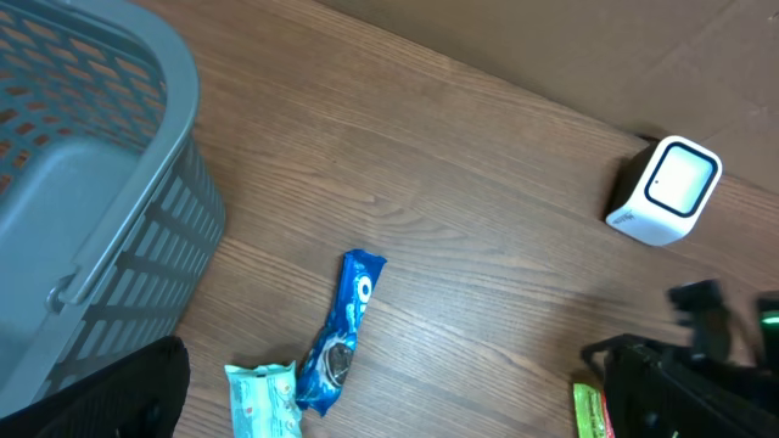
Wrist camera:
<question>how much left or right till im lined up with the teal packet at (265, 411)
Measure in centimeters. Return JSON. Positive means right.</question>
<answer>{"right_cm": -13.1}</answer>
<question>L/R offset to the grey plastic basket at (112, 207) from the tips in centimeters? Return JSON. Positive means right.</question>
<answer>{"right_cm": -15.3}</answer>
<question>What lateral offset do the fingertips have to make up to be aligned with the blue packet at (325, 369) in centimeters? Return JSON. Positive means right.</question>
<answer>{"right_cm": -7.3}</answer>
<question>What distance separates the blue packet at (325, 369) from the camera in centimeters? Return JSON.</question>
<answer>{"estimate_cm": 42.9}</answer>
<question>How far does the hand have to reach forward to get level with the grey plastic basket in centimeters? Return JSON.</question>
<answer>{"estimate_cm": 12.5}</answer>
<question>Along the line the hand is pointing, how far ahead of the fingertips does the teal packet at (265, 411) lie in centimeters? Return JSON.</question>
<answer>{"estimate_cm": 20.8}</answer>
